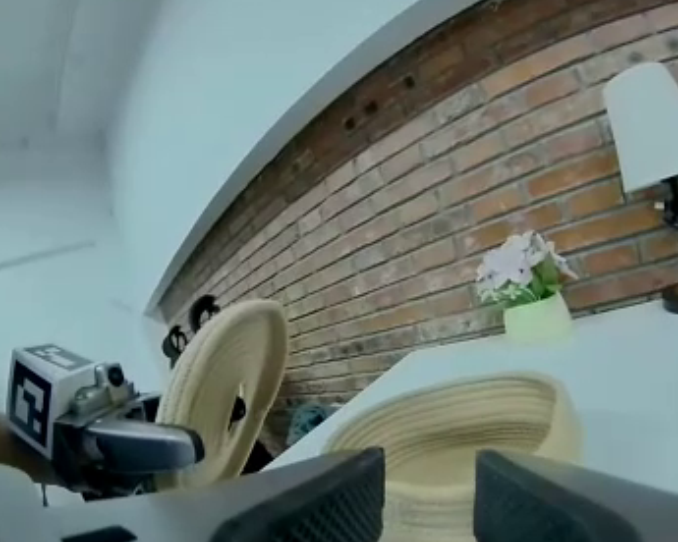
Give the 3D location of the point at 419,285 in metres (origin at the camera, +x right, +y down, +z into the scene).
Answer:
(0.198, 0.035, 0.716)

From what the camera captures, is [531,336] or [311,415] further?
[311,415]

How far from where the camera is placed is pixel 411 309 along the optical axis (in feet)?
2.442

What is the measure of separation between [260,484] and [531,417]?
0.229m

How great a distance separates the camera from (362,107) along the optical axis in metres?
0.743

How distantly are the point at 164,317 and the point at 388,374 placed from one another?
7.656 ft

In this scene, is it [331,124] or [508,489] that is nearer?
[508,489]

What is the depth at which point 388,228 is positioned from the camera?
2.464 ft

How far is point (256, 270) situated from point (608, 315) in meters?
1.162

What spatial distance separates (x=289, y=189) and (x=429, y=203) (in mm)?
502

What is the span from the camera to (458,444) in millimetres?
239

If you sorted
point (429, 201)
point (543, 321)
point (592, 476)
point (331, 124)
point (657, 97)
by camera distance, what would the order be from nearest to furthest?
point (592, 476), point (657, 97), point (543, 321), point (429, 201), point (331, 124)

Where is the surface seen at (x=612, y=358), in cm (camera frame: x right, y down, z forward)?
(36.1, 11.2, 27.6)

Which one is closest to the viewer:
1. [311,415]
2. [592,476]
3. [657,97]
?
[592,476]

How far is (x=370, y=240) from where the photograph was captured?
799mm

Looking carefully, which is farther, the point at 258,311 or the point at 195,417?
the point at 258,311

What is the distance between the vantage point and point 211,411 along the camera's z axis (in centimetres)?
23.6

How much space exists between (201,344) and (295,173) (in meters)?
0.826

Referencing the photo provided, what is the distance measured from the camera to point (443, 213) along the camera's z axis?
2.097 ft

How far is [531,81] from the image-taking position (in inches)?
18.00

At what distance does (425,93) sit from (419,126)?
0.260ft

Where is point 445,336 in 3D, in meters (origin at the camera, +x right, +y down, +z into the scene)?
(0.259, 0.163, 0.687)

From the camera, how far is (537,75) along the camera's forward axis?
17.57 inches
